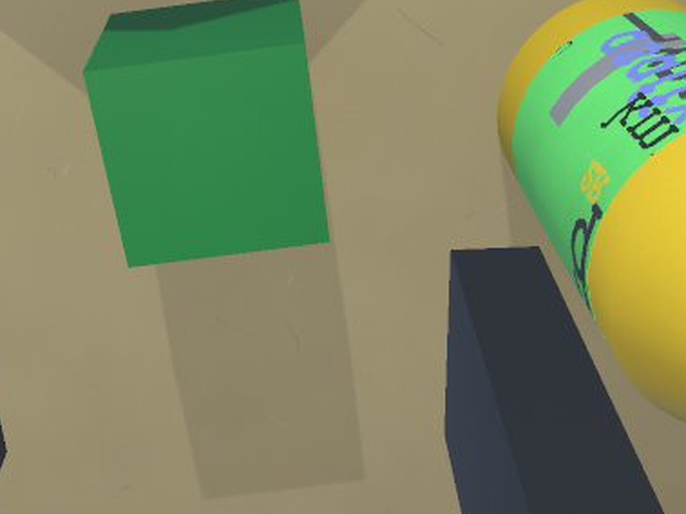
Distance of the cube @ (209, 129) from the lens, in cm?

Approximately 17.0 cm

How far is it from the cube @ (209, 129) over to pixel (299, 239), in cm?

Approximately 2.6 cm

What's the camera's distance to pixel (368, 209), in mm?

Approximately 220 mm

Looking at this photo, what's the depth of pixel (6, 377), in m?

Approximately 0.233 m

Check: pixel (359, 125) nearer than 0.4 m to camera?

Yes

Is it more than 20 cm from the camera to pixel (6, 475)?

Yes

